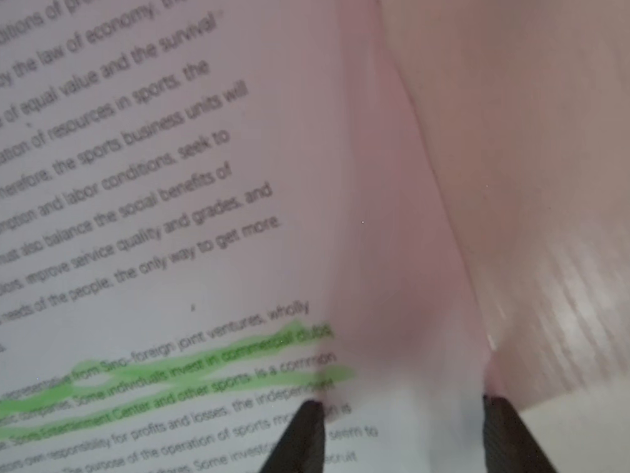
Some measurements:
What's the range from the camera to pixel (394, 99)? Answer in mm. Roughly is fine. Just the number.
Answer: 75
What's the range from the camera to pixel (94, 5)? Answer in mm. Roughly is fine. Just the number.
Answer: 85
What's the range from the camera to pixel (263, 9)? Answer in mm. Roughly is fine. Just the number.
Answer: 76
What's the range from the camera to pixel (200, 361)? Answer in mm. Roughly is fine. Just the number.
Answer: 114
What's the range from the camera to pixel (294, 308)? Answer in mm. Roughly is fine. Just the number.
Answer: 100
